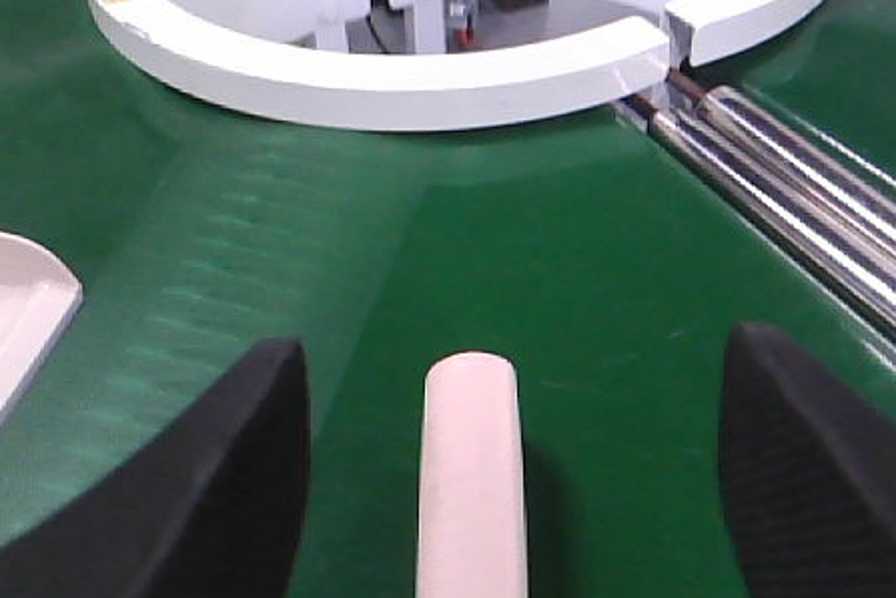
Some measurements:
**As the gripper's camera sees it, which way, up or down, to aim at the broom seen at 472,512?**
Down from the camera's view.

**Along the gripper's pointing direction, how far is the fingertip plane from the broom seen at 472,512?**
That'd be 18.5 centimeters.

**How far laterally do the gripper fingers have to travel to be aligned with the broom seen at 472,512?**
I'd say 1.2 centimeters left.

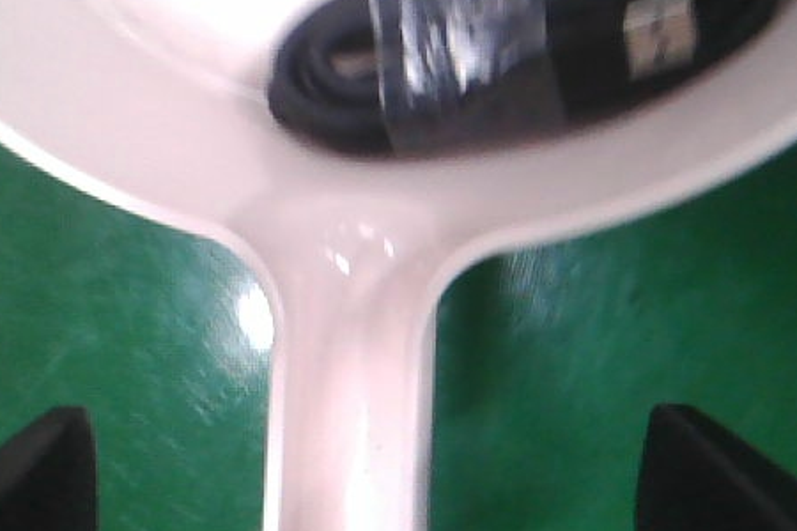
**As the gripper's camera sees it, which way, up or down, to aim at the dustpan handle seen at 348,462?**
Down from the camera's view.

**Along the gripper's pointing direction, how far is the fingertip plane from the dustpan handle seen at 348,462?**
That'd be 3.2 centimeters.

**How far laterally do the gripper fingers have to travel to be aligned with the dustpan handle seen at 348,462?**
I'd say 0.5 centimeters left.

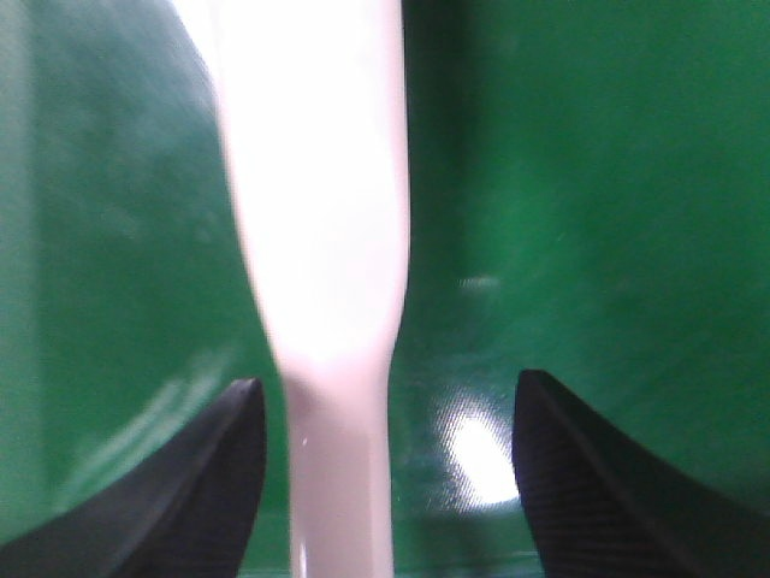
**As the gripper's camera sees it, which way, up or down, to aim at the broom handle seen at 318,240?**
Up from the camera's view.

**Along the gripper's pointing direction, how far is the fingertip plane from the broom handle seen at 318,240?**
That'd be 2.2 centimeters.

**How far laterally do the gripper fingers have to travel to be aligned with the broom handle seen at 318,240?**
I'd say 1.5 centimeters left.

